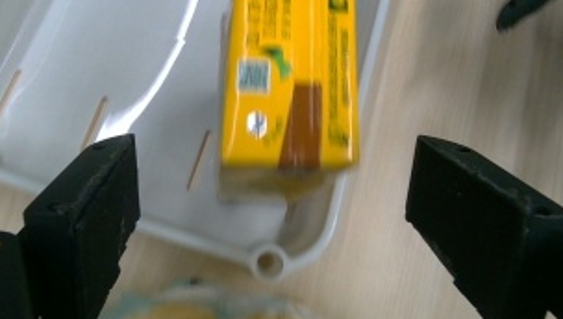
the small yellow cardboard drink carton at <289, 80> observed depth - 5 in
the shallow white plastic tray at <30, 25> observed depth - 9 in
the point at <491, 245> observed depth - 3 in
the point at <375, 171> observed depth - 9 in
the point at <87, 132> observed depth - 9 in
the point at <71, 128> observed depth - 9 in
